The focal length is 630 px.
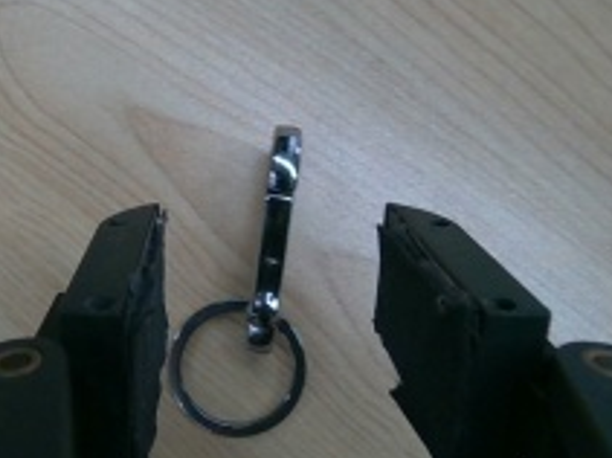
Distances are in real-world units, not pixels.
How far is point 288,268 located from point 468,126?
5.6 centimetres

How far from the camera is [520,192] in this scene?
0.520 feet

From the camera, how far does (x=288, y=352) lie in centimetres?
14.4

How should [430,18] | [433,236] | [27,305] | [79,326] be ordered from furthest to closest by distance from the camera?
[430,18], [27,305], [433,236], [79,326]

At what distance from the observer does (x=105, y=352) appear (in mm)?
70

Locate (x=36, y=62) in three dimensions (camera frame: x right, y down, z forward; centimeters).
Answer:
(-6.5, -4.0, 14.3)

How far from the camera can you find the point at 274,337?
142mm

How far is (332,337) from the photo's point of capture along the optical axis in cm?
14.6

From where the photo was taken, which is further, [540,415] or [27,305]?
[27,305]

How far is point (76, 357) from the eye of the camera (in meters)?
0.070

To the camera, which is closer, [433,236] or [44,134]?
[433,236]

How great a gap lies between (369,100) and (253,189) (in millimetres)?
36

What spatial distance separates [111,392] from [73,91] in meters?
0.095

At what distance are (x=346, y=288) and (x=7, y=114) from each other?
89 mm

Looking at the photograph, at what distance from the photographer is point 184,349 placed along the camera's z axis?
140 mm

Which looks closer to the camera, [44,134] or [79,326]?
[79,326]

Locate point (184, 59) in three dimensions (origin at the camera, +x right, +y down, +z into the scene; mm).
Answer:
(-30, -41, 149)

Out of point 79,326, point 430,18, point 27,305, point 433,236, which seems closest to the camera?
point 79,326

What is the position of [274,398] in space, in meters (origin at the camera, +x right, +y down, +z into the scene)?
(-0.008, 0.038, 0.143)

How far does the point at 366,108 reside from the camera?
0.509 feet

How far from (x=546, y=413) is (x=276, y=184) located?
0.081m

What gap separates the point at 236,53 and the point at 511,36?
0.069 meters

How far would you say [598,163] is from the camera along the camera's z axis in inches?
6.41
